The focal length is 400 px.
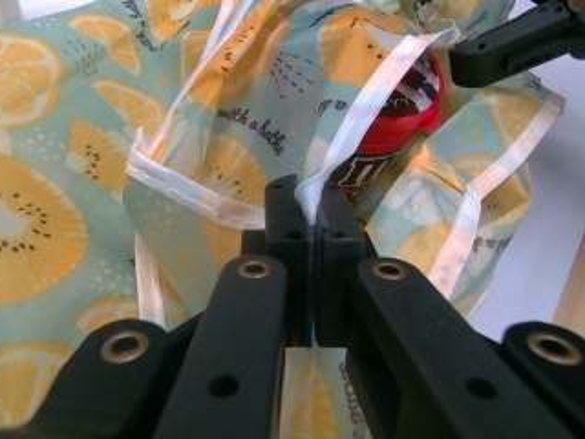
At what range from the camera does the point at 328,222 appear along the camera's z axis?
88mm

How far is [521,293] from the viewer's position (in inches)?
8.26

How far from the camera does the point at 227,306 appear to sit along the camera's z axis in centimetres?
6.5

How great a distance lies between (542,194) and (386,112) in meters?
0.178

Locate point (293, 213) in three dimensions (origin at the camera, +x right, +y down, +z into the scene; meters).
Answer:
(0.000, -0.001, 0.093)

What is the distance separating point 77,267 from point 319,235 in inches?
2.95

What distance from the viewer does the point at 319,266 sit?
85 millimetres

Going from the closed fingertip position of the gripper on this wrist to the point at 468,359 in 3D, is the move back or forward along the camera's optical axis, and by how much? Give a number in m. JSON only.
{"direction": "back", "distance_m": 0.053}

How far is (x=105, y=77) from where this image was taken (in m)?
0.158

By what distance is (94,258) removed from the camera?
0.118 m

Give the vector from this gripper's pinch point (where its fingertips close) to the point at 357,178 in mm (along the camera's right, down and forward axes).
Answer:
(24, -10, 38)

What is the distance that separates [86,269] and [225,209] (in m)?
0.049

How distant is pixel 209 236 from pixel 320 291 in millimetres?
38

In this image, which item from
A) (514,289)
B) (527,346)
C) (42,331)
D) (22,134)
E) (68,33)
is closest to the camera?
(527,346)

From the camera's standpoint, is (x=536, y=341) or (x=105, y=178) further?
(x=105, y=178)

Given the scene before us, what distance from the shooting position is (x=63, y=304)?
0.346ft

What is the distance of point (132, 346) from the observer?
60 mm

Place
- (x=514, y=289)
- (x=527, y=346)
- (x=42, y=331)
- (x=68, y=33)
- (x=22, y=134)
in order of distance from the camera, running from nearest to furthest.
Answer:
(x=527, y=346), (x=42, y=331), (x=22, y=134), (x=68, y=33), (x=514, y=289)

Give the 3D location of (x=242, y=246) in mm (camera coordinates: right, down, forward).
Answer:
(-12, 6, 92)

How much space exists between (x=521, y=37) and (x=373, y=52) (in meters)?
0.084

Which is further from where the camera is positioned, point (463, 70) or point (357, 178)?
point (463, 70)

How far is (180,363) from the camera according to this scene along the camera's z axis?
6.4 centimetres

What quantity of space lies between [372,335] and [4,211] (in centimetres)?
10.4

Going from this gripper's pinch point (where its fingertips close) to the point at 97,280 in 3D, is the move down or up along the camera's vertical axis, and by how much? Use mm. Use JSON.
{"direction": "down", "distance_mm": 23}

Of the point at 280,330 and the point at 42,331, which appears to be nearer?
the point at 280,330

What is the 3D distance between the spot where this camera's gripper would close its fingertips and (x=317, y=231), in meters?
0.023

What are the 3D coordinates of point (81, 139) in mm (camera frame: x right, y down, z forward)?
(-76, -29, 139)
